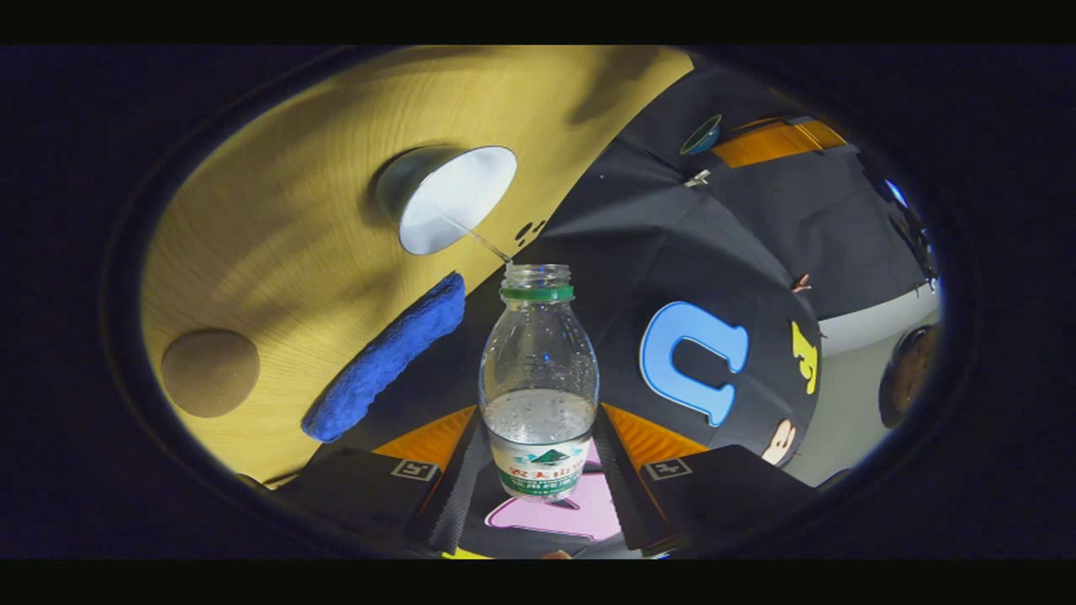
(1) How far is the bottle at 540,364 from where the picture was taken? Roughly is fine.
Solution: The range from the camera to the bottle at 540,364 is 0.12 meters.
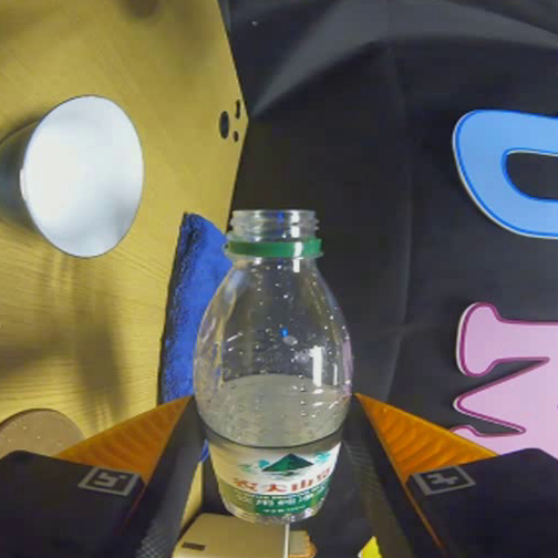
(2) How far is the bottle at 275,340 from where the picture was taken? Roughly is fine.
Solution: The range from the camera to the bottle at 275,340 is 0.12 meters.
